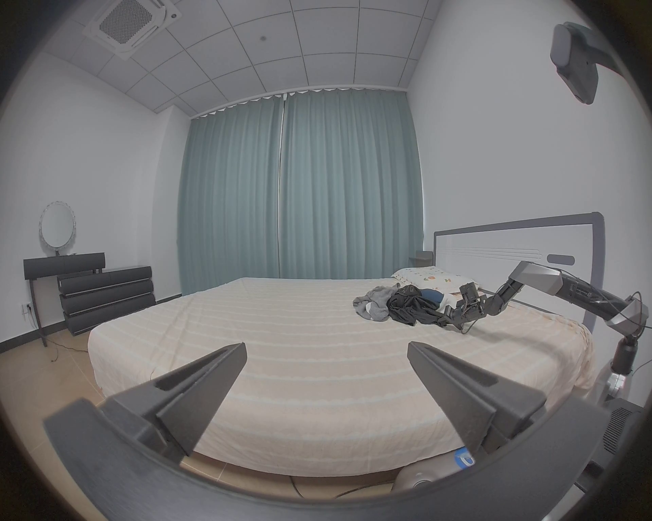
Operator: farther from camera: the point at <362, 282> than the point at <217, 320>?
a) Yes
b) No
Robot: a
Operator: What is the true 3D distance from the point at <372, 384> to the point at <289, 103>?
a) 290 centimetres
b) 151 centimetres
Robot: a
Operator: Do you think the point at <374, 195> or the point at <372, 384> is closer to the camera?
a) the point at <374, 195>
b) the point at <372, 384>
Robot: b
